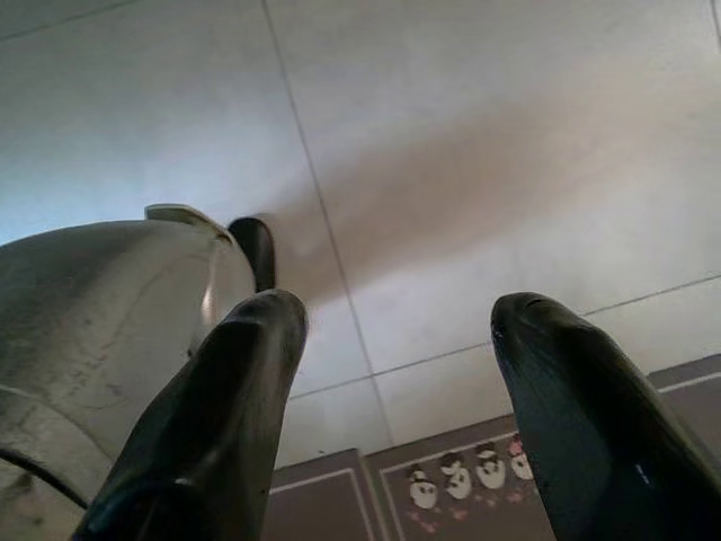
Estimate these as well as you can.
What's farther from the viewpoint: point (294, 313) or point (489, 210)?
point (489, 210)
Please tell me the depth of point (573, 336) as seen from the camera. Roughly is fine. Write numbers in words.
seven centimetres
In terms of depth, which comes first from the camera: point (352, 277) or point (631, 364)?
point (631, 364)
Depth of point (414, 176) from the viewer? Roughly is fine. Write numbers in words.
sixty centimetres
